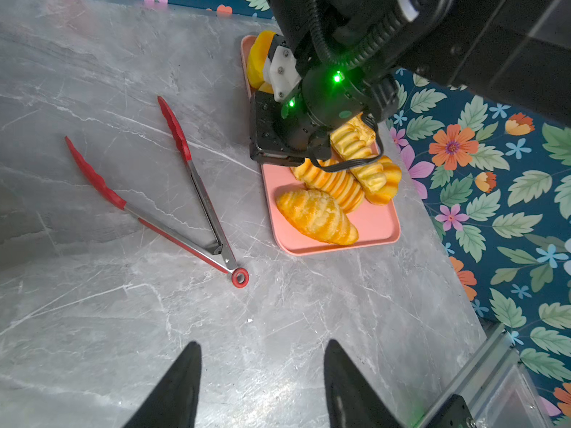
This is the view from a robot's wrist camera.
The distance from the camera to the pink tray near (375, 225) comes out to 456 millimetres.
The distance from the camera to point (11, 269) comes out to 209 millimetres.
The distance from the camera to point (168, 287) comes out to 270 millimetres.
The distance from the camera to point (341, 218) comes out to 367 millimetres.
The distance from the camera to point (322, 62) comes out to 181 millimetres.
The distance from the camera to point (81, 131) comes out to 272 millimetres.
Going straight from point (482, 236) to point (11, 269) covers 756 millimetres.
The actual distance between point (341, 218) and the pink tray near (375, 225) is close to 120 millimetres.
